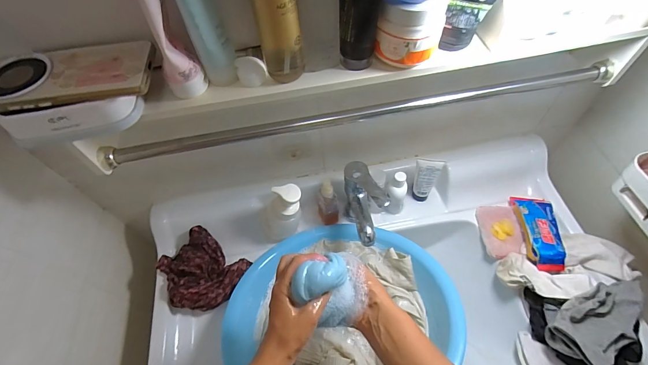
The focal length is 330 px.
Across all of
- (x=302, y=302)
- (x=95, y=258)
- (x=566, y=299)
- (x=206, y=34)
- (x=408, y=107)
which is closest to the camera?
(x=206, y=34)

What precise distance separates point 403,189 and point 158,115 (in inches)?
17.80

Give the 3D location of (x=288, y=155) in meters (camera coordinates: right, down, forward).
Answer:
(-0.066, -0.050, 0.606)

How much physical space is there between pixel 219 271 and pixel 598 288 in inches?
25.82

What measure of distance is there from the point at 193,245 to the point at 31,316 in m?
0.25

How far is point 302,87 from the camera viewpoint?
0.37 metres

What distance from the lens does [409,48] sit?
34.3 centimetres

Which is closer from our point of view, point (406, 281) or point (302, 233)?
point (406, 281)

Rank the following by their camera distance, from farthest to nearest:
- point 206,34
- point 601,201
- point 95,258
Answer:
point 601,201 > point 95,258 > point 206,34

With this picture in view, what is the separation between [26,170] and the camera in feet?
1.60

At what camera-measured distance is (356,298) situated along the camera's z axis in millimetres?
412

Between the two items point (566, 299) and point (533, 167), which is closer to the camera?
point (566, 299)

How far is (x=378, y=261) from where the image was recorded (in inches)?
25.19

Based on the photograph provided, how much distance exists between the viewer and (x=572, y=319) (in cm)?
50.6

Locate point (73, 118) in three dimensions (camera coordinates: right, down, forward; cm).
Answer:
(-24.7, -6.3, 32.3)

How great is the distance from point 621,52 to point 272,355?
0.58 m

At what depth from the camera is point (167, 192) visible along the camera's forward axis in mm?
652

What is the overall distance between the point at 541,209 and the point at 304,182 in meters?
0.47

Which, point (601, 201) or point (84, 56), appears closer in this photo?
point (84, 56)

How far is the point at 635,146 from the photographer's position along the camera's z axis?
22.59 inches

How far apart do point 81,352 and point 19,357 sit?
110mm

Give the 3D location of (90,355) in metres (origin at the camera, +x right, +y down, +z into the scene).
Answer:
(-0.391, 0.289, 0.548)

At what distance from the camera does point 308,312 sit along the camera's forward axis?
36.9cm
